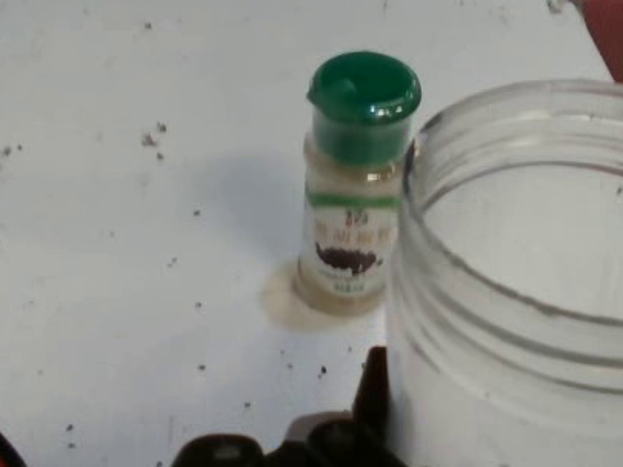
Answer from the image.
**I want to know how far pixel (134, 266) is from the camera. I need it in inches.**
15.0

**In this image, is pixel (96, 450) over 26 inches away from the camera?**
nope

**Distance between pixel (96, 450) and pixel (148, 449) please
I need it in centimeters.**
1.8

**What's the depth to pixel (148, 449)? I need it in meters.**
0.326

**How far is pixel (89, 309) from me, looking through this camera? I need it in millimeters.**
366

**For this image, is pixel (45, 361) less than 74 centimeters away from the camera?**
yep

